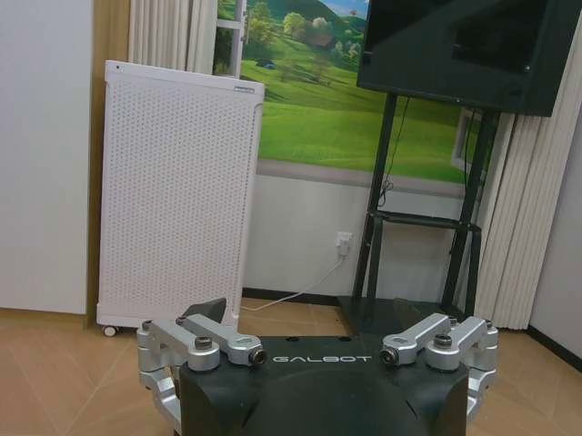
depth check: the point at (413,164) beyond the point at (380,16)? yes
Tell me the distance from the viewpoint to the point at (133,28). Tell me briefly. 1.55 metres.
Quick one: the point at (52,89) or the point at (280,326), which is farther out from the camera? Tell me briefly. the point at (280,326)
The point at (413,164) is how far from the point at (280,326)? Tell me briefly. Estimated: 1.09 metres.
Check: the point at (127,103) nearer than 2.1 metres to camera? yes
